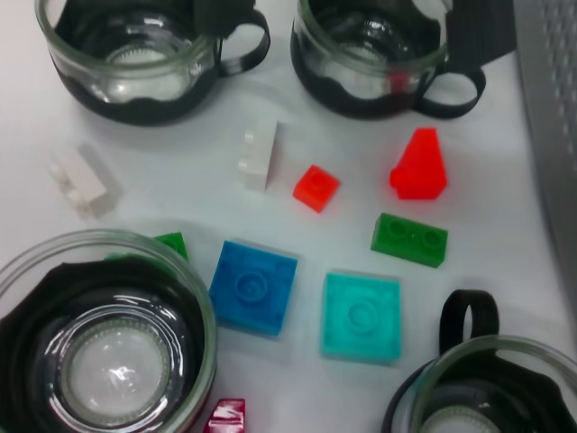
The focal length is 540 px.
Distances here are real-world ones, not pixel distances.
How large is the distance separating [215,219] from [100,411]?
89mm

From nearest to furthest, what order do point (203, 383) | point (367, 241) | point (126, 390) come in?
1. point (203, 383)
2. point (126, 390)
3. point (367, 241)

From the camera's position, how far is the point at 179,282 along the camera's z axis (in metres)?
0.195

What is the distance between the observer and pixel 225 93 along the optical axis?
0.275 m

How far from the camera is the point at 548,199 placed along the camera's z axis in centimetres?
24.9

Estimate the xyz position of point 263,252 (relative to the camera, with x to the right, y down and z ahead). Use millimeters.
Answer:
(-13, 14, 229)

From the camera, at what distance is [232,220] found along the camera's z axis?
0.244 meters

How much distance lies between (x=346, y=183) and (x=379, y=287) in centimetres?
5.7

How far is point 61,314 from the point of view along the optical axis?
0.199 meters

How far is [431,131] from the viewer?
0.260 m

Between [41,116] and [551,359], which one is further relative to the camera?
[41,116]

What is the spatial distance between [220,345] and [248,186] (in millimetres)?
73

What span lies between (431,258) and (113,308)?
13.3 centimetres

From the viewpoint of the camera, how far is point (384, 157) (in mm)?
270

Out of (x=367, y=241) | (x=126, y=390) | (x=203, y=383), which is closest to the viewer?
(x=203, y=383)

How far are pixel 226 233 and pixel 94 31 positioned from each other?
0.116 m

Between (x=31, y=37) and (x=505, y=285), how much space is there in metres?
0.257

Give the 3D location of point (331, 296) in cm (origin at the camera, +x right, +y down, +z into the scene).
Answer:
(1.5, 3.1, 22.3)

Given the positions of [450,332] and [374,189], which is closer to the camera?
[450,332]

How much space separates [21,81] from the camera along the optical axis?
26.1 cm

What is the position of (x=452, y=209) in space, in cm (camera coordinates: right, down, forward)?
(7.6, -0.5, 26.2)

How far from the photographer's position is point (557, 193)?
242mm

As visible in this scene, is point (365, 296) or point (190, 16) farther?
point (190, 16)
